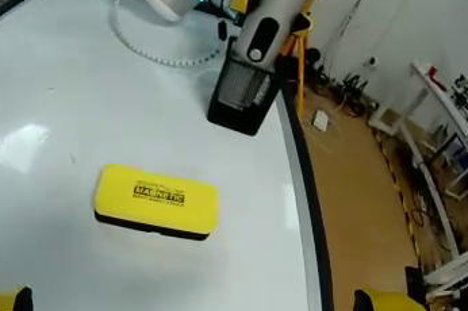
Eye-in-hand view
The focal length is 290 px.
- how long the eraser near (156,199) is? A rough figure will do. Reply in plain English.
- It measures roughly 12 cm.
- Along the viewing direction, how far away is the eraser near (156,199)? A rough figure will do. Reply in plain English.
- 25 cm.
